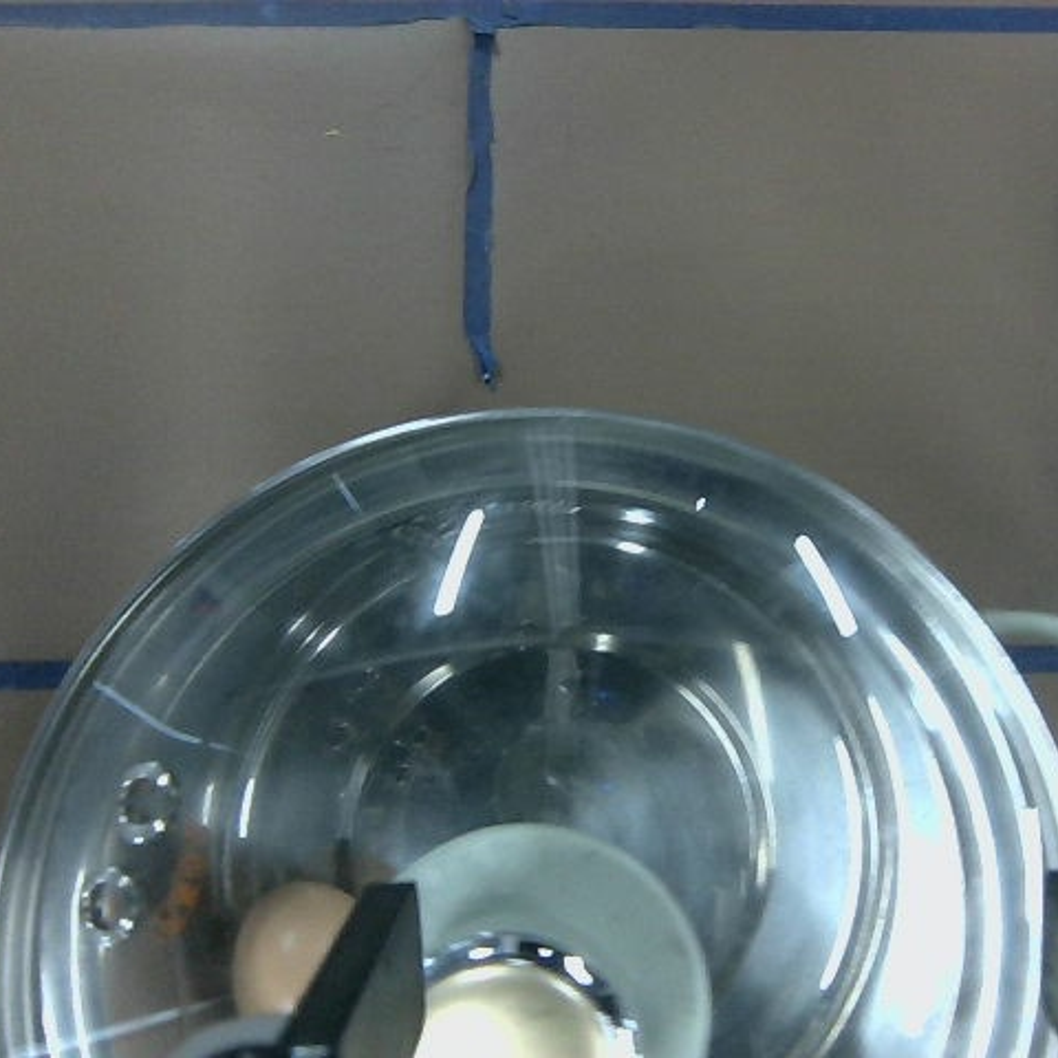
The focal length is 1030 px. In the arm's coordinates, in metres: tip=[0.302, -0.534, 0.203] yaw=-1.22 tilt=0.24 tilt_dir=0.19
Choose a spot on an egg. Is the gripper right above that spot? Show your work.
Egg: pixel (287, 931)
Spot straight below the gripper: (669, 780)
Error right in the picture ~ -0.109 m
Error up in the picture ~ -0.035 m
Picture right, in the arm's axes = (cos(yaw), sin(yaw)) = (cos(-1.22), sin(-1.22)) = (0.344, -0.939)
Picture up, in the arm's axes = (-sin(yaw), cos(yaw)) = (0.939, 0.344)
Move = error right * picture right + error up * picture up = -0.109 * (0.344, -0.939) + (-0.035) * (0.939, 0.344) = (-0.070, 0.090) m
Target = tip + move = (0.302, -0.534) + (-0.070, 0.090) = (0.232, -0.444) m
Length of the move = sqrt((-0.070)**2 + 0.090**2) = 0.114 m
Lined up (within 0.02 m)? 0.114 >= 0.02, so no
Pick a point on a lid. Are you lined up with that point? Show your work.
Lid: pixel (631, 633)
Spot straight below the gripper: (669, 780)
Error right in the picture ~ -0.011 m
Error up in the picture ~ 0.046 m
Picture right, in the arm's axes = (cos(yaw), sin(yaw)) = (cos(-1.22), sin(-1.22)) = (0.344, -0.939)
Picture up, in the arm's axes = (-sin(yaw), cos(yaw)) = (0.939, 0.344)
Move = error right * picture right + error up * picture up = -0.011 * (0.344, -0.939) + 0.046 * (0.939, 0.344) = (0.039, 0.026) m
Target = tip + move = (0.302, -0.534) + (0.039, 0.026) = (0.341, -0.508) m
Length of the move = sqrt(0.039**2 + 0.026**2) = 0.047 m
Lined up (within 0.02 m)? 0.047 >= 0.02, so no
